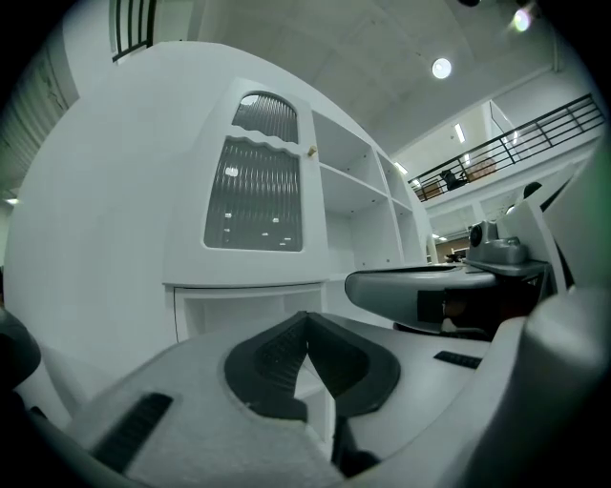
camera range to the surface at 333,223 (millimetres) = 686
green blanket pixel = not found
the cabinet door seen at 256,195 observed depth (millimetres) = 264
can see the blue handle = no
